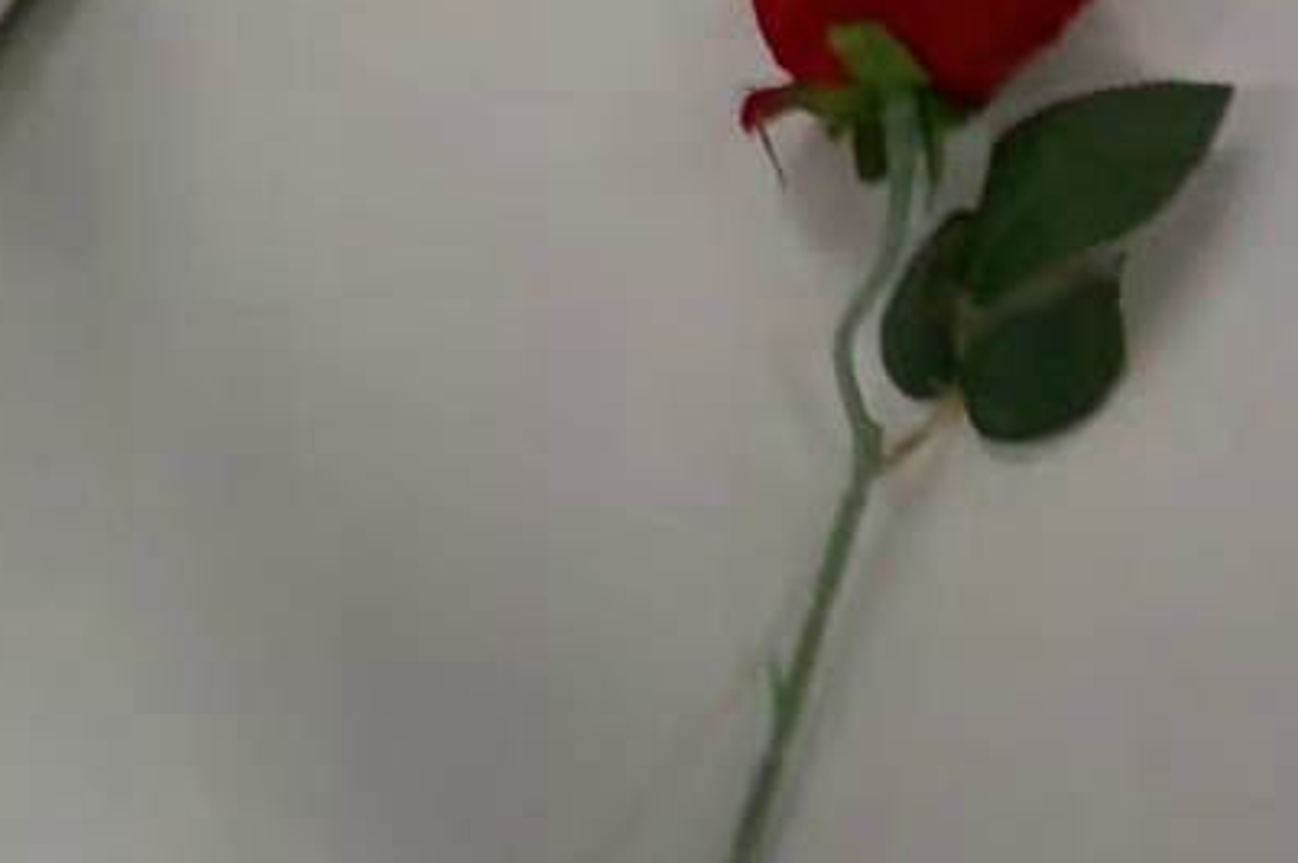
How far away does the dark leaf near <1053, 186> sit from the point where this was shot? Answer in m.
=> 0.282m.
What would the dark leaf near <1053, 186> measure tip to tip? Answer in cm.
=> 6.2cm.
